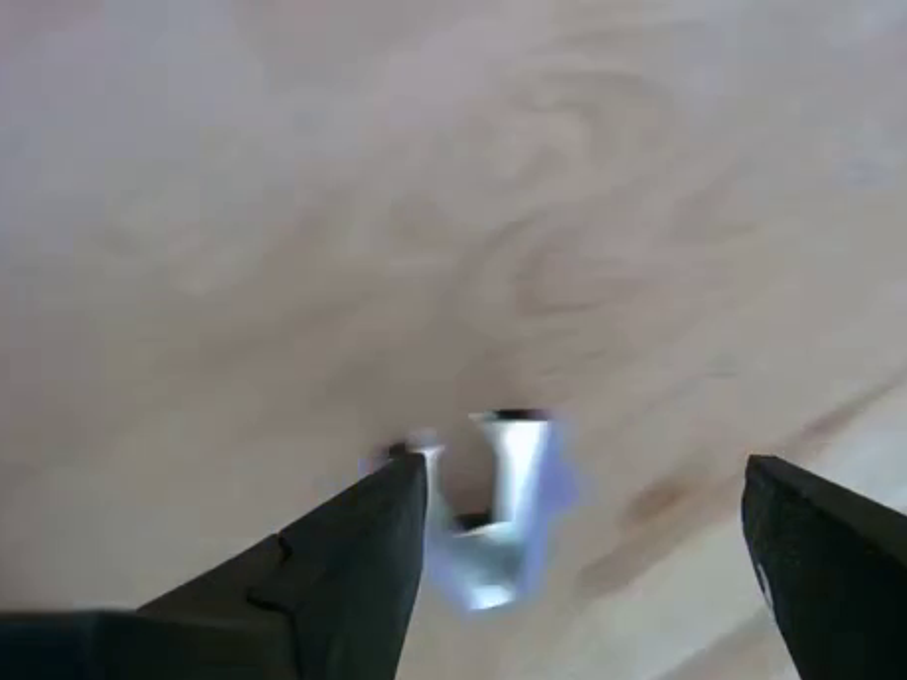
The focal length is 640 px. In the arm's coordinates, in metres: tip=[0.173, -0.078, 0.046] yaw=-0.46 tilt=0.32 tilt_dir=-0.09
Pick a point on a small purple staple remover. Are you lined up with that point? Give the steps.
Small purple staple remover: pixel (498, 503)
Going straight down, the gripper lands at: (492, 386)
Gap right in the image ≈ -0.003 m
Gap up in the image ≈ -0.026 m
Image right, in the arm's axes = (cos(yaw), sin(yaw)) = (cos(-0.46), sin(-0.46)) = (0.896, -0.444)
Image up, in the arm's axes = (-sin(yaw), cos(yaw)) = (0.444, 0.896)
Move = gap right × image right + gap up × image up = -0.003 × (0.896, -0.444) + (-0.026) × (0.444, 0.896) = (-0.014, -0.022) m
New position = tip + move = (0.173, -0.078) + (-0.014, -0.022) = (0.159, -0.100) m
Distance to move = √((-0.014)² + (-0.022)²) = 0.026 m
Lined up (within 0.02 m)? 0.026 ≥ 0.02, so no
